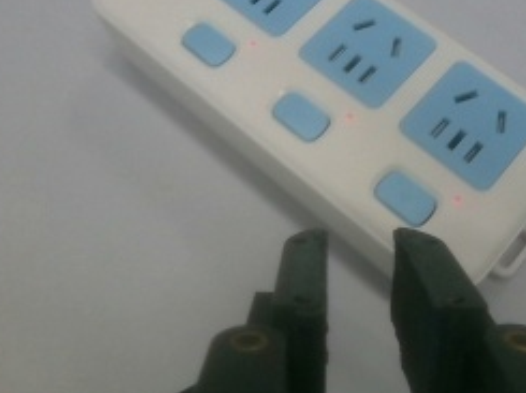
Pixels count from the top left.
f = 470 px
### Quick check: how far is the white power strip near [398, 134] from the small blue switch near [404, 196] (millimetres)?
21 millimetres

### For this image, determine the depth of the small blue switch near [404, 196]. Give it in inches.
5.4 inches

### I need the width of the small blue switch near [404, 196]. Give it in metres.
0.011 metres

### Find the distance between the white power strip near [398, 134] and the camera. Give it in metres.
0.144 metres

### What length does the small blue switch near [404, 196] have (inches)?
0.7 inches

